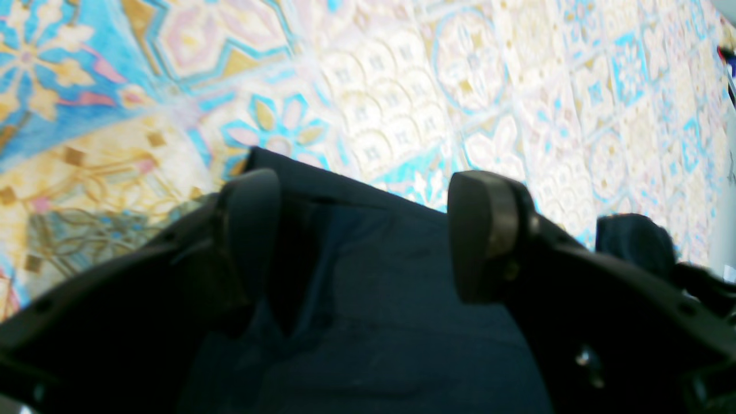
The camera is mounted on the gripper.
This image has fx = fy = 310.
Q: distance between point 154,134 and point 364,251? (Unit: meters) Around 0.135 m
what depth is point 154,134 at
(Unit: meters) Around 0.160 m
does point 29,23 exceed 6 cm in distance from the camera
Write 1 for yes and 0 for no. 1
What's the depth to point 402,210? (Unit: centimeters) Around 22.1 cm
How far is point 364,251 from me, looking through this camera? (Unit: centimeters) Around 20.9 cm
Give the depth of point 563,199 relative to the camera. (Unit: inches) Around 12.8 in
